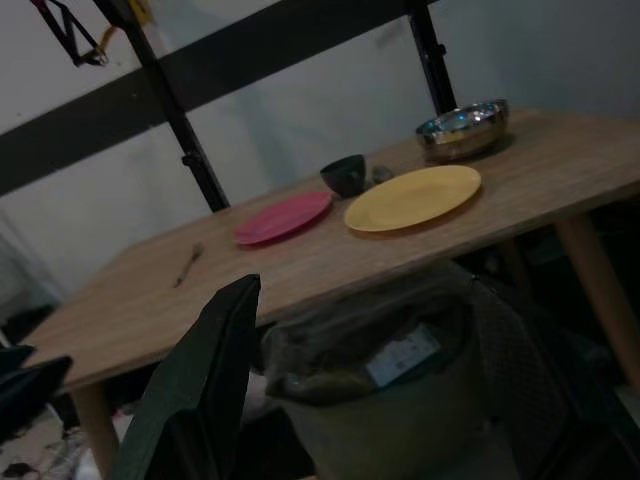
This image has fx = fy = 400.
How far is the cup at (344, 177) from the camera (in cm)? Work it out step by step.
Actual size: about 7.3 cm
Edge pixels: (326, 184), (365, 171)
Size in pixels = sqrt((365 - 326)^2 + (184 - 171)^2) = 41 px
Distance = focal length * actual size / size in pixels = 400 * 7.3 / 41 = 71.2 cm
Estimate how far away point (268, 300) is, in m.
0.510
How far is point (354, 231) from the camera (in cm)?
59.4
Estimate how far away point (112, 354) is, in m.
0.557
